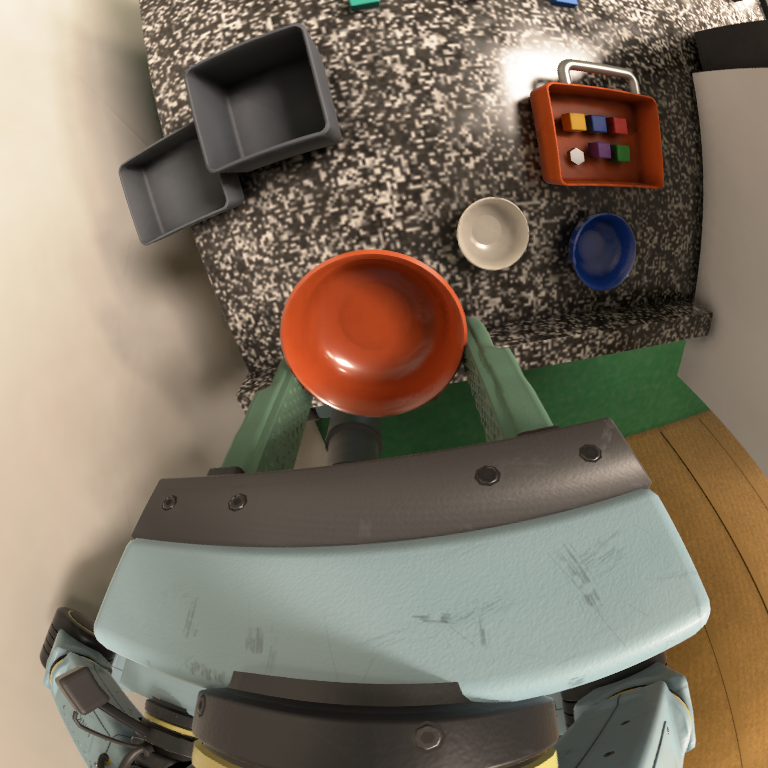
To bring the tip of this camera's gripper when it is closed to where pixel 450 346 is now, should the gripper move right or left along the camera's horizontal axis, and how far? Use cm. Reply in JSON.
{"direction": "right", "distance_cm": 2.7}

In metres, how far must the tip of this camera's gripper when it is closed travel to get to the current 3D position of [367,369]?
0.01

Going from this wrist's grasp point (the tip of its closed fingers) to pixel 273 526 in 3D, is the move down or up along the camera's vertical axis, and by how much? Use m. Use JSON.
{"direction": "down", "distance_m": 0.041}

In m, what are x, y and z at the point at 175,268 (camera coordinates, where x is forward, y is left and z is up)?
(0.754, 0.552, 0.306)

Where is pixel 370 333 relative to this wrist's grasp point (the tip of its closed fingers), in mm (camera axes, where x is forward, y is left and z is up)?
(-4, 5, 8)

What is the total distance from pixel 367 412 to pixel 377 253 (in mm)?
66

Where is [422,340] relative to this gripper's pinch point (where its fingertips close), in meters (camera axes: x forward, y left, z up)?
(-0.005, -0.017, 0.005)

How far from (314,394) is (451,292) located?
0.07 meters

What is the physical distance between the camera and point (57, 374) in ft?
1.26

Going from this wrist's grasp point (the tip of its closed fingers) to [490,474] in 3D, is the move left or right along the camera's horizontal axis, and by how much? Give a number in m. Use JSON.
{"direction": "right", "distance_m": 0.019}

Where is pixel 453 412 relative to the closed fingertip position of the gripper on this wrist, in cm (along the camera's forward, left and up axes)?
(153.3, -34.8, -15.6)

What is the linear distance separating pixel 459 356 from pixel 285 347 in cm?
6.6

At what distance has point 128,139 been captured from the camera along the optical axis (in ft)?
1.71

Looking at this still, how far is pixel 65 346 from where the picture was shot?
40.7 centimetres

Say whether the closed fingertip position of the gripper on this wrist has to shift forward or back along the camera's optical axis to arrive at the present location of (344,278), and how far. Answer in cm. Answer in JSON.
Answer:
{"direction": "back", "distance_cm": 2.0}

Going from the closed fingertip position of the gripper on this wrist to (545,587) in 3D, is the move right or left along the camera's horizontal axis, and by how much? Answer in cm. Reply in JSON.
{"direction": "right", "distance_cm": 2.3}

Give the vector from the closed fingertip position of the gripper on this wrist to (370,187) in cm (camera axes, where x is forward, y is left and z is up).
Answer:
(19.0, 1.5, 20.7)

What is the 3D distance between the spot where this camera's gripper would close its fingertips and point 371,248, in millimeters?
274

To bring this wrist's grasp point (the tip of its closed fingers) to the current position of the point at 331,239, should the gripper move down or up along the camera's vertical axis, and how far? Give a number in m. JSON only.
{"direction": "up", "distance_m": 0.156}

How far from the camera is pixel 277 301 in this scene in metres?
0.42
